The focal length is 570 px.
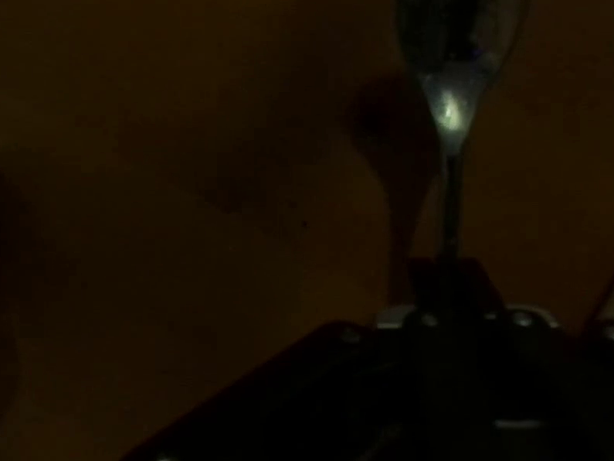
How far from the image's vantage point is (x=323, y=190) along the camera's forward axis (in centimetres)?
18.9

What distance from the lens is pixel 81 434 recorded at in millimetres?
228

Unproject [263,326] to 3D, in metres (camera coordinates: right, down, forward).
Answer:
(-0.015, 0.034, 0.205)

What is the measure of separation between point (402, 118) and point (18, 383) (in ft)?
0.57

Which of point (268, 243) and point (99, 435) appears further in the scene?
point (99, 435)

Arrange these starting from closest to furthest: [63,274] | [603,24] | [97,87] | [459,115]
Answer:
1. [459,115]
2. [603,24]
3. [97,87]
4. [63,274]

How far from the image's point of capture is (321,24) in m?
0.17

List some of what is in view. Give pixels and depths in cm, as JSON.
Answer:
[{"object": "shiny metal spoon", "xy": [453, 100], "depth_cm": 14.0}]

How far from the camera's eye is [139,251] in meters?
0.20

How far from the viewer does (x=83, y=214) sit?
0.663ft

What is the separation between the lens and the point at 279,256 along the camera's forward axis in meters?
0.20

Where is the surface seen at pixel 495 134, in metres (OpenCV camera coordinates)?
(0.060, -0.030, 0.176)

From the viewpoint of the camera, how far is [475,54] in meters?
0.13

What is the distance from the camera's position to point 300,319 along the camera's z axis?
20.3 cm

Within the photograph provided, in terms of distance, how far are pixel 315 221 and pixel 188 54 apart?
0.07 meters

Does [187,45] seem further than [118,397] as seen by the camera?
No

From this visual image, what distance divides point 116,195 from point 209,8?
7.0 centimetres

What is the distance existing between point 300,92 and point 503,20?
6.9cm
